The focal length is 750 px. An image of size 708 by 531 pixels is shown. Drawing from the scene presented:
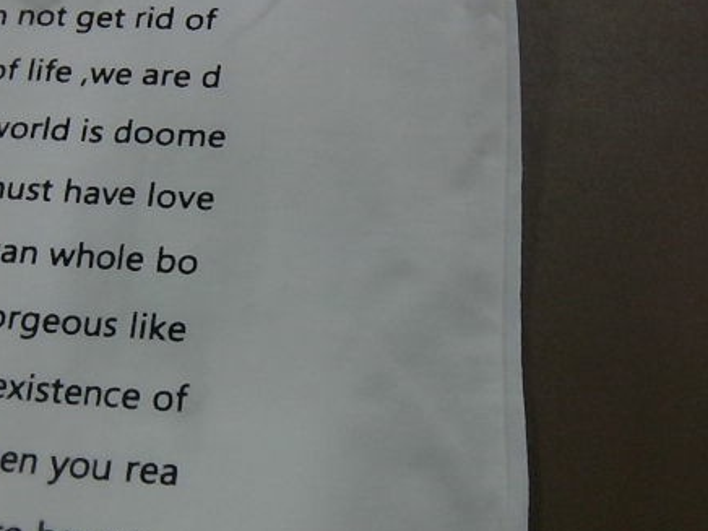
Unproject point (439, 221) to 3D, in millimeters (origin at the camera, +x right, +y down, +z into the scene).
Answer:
(28, -14, 244)

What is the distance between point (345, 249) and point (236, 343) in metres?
0.046

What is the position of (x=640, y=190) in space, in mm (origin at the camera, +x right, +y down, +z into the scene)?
(93, -24, 243)

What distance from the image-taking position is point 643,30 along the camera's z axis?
25.7 centimetres

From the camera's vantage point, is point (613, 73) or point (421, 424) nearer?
point (421, 424)

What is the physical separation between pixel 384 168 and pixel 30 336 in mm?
129

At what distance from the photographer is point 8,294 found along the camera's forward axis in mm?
250

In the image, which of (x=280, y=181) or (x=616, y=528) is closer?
(x=616, y=528)

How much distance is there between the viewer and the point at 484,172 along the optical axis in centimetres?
24.7

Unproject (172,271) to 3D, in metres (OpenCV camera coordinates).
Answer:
(-0.060, 0.002, 0.247)

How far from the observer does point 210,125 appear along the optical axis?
0.259 meters

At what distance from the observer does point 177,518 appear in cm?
22.8

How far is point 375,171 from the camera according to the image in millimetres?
251

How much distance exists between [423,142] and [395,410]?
8.9 centimetres

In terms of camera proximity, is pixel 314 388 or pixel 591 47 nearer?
pixel 314 388

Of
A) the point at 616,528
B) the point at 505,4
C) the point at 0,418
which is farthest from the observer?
the point at 505,4

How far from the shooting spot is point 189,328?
0.242 metres

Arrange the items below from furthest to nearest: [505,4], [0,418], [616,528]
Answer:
[505,4] > [0,418] > [616,528]

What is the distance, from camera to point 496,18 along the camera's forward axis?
0.260 meters

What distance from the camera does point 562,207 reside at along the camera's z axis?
244 mm

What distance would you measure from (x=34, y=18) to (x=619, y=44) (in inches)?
8.24

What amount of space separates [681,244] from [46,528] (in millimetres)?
217

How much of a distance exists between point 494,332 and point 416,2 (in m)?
0.120
